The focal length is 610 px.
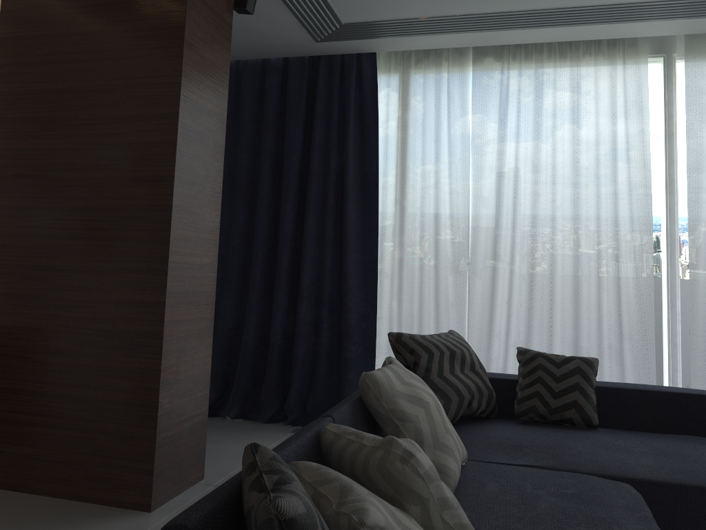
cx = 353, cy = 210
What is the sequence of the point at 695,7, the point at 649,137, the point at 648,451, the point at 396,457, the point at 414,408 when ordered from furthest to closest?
1. the point at 649,137
2. the point at 695,7
3. the point at 648,451
4. the point at 414,408
5. the point at 396,457

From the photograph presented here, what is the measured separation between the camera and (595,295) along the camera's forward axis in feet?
12.4

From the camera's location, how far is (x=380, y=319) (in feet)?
13.4

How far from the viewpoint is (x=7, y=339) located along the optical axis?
111 inches

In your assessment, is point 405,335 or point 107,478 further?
point 405,335

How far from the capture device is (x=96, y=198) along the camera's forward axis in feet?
9.10

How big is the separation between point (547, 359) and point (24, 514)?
8.15 ft

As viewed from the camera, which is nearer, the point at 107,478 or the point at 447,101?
the point at 107,478

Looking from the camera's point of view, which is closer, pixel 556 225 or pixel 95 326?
pixel 95 326

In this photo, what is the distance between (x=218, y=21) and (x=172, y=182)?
3.03 feet

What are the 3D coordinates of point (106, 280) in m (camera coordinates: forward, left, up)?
(2.71, 1.10, -0.31)

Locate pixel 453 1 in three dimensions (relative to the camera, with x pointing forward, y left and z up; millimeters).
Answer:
(3387, -558, 1165)

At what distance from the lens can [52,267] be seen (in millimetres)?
2792

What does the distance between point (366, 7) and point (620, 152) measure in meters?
1.84

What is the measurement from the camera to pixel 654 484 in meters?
2.26

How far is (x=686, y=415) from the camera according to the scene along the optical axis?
9.86ft

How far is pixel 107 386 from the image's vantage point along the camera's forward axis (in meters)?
2.65

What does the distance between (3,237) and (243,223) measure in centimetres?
171

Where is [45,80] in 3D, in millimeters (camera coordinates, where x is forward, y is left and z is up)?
(2921, 1477, 624)

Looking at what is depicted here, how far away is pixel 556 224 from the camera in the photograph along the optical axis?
3875mm

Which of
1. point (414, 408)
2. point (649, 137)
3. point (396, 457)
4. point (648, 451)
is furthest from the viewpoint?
point (649, 137)

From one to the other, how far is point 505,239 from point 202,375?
2104 millimetres

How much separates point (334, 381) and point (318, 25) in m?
2.34
